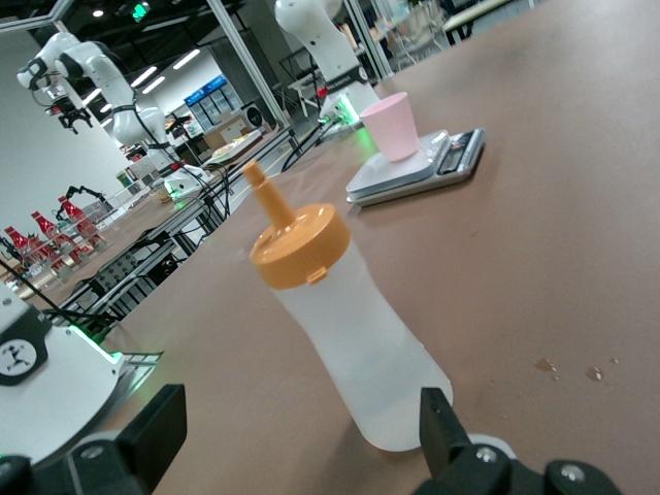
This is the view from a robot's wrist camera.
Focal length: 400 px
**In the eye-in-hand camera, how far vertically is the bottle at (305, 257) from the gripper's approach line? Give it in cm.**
up by 5.4 cm

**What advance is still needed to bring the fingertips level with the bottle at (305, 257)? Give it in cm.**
about 2.5 cm

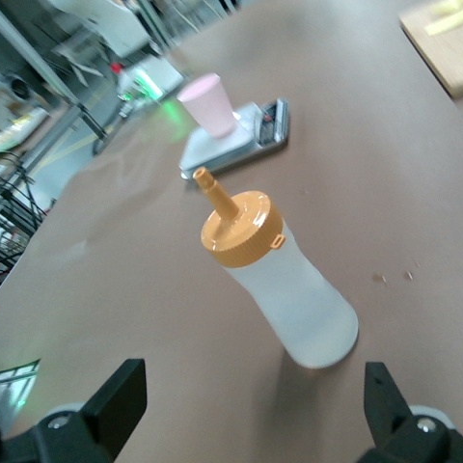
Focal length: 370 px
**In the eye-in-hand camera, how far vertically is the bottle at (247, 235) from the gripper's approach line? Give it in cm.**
up by 5.1 cm

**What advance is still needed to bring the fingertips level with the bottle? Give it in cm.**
about 6.4 cm

